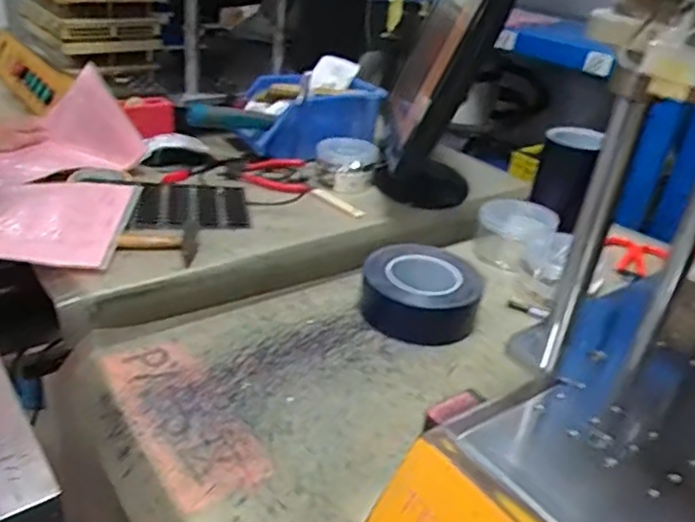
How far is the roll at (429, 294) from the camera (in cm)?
71.7
